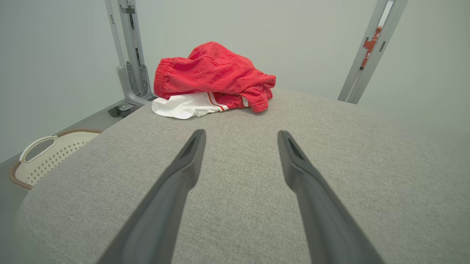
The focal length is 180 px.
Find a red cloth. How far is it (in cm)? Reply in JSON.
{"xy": [216, 72], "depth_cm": 31.7}
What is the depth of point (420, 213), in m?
0.197
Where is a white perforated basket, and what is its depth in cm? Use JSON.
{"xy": [38, 163], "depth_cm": 51.2}
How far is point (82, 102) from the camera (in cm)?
72.4
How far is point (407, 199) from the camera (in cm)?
21.1
